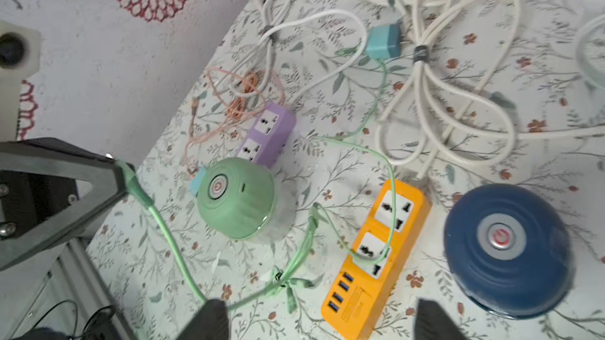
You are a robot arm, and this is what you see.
Query: A lid slides in horizontally and hides the mint green grinder only after hiding the orange power strip at pixel column 363, row 285. From which side of the image does it enter: right or left?
Result: right
Query: After img = np.fliplr(img), which side of the mint green grinder is the orange power strip at pixel column 363, row 285 on, right or left?
Result: left
